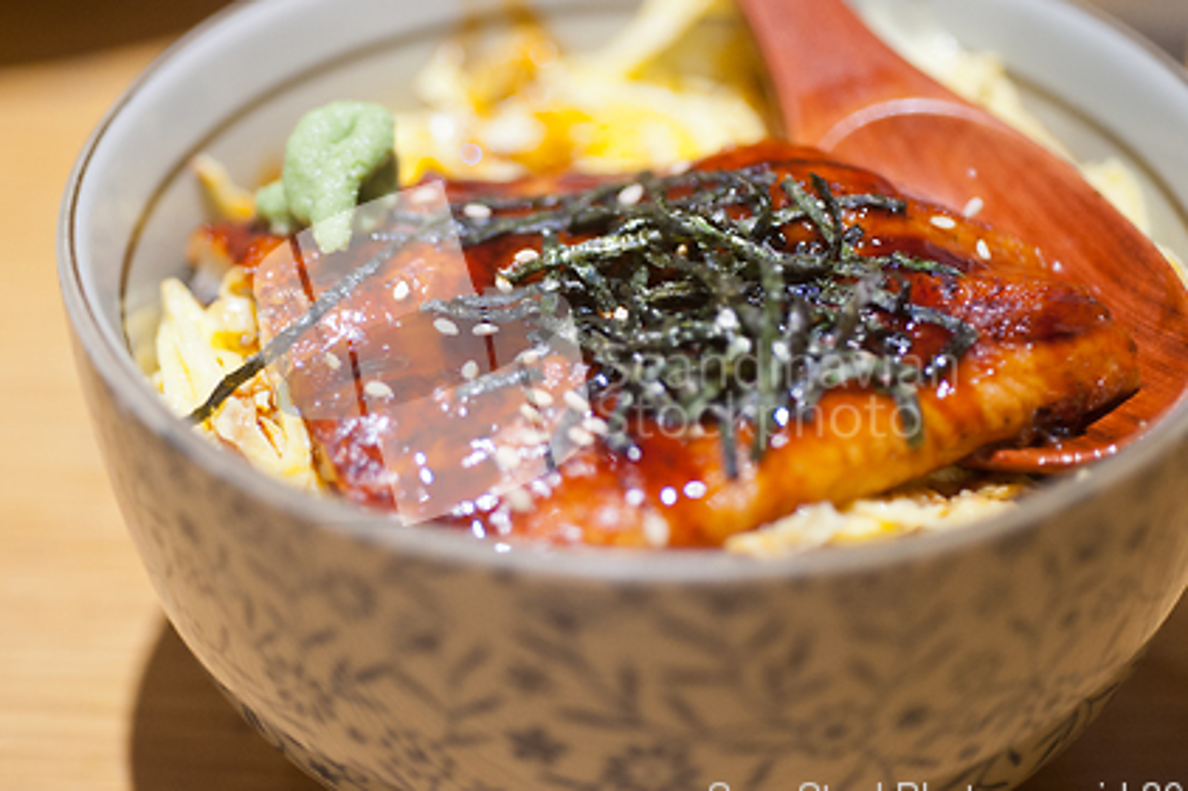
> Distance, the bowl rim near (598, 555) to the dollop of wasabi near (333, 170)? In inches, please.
Approx. 4.2 inches.
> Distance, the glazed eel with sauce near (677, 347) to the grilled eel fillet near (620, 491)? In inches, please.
Approx. 0.9 inches.
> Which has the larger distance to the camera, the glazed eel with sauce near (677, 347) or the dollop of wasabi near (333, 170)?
The dollop of wasabi.
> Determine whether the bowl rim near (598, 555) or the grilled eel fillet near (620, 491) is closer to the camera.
The bowl rim.
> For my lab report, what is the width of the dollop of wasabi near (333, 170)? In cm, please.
Approx. 1.6 centimeters.
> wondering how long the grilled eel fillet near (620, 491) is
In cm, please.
Approx. 11.2 centimeters.
